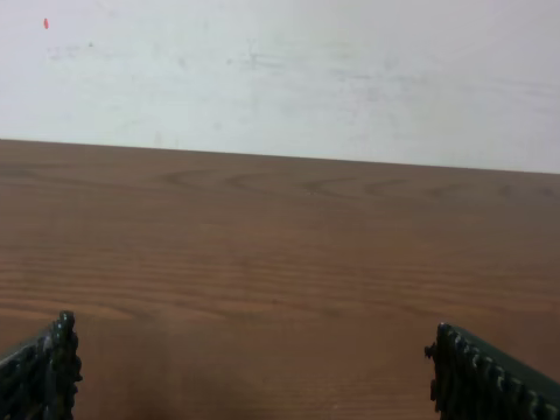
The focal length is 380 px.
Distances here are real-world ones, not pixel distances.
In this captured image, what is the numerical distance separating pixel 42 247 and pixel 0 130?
301 millimetres

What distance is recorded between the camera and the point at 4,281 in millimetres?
314

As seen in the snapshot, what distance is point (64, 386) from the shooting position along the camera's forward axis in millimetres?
88

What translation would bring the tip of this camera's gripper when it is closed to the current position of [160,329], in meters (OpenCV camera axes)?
(-0.091, 0.062, 0.203)

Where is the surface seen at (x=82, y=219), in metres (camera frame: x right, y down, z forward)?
(-0.217, 0.011, 0.404)

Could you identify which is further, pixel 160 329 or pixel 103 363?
pixel 160 329

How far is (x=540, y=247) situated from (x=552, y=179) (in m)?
0.314

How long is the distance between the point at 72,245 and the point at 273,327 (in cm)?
21.5

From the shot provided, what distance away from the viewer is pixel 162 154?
0.577 m

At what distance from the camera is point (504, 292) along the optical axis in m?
0.405

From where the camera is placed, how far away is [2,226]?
0.375 meters

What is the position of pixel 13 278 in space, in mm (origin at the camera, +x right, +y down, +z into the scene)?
(-233, 60, 319)

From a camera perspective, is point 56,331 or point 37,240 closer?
point 56,331

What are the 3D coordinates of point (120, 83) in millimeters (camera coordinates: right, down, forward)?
(-230, -183, 535)

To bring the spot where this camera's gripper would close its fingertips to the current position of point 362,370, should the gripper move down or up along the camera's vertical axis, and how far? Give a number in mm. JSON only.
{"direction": "down", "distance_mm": 90}

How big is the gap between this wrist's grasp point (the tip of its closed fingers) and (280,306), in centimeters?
25.1

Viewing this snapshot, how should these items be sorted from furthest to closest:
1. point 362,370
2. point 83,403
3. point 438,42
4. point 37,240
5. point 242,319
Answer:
point 438,42
point 37,240
point 242,319
point 362,370
point 83,403

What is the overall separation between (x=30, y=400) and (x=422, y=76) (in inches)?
25.77

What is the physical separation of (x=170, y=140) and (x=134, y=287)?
31.7cm

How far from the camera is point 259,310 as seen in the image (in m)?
0.331

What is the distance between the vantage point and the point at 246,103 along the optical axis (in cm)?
58.2

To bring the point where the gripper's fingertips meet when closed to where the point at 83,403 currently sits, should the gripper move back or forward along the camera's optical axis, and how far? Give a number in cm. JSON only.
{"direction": "forward", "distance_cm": 14.4}

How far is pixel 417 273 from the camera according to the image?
412 millimetres

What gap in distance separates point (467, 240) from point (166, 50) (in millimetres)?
477

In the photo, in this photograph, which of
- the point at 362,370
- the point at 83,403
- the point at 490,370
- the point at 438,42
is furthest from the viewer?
the point at 438,42

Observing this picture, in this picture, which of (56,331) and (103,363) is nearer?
(56,331)

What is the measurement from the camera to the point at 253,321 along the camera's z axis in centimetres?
32.0
